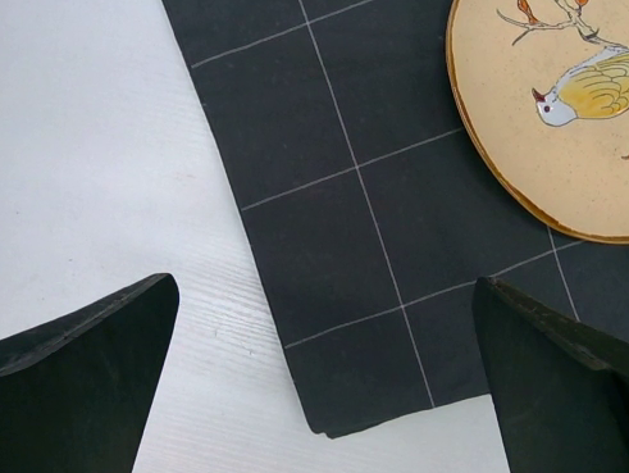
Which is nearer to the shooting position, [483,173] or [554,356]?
[554,356]

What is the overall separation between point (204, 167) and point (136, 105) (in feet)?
0.178

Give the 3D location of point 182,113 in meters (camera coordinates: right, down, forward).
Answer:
(-0.078, -0.073, 0.300)

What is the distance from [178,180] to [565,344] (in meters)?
0.255

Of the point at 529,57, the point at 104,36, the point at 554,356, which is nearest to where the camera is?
the point at 554,356

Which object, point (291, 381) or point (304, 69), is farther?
point (291, 381)

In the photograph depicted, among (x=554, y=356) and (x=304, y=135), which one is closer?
(x=554, y=356)

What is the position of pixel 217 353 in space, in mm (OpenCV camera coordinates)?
(-60, 72, 313)

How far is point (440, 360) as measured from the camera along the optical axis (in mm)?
301

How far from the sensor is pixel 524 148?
0.908ft

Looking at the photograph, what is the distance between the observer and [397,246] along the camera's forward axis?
29.6 cm

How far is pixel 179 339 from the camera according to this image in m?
0.314

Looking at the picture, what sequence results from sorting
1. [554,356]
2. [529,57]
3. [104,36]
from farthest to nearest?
[104,36] > [529,57] > [554,356]

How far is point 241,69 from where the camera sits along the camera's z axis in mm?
293

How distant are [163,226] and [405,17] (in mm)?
189

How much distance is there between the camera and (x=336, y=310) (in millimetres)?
302

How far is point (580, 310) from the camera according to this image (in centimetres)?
29.1

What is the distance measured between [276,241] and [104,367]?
195 millimetres

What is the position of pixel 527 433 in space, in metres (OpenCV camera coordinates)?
(0.046, 0.042, 0.105)

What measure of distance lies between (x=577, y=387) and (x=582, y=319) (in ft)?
0.788

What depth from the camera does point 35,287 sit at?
1.041ft

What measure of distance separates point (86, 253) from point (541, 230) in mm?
275

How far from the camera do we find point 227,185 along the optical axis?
30.2cm
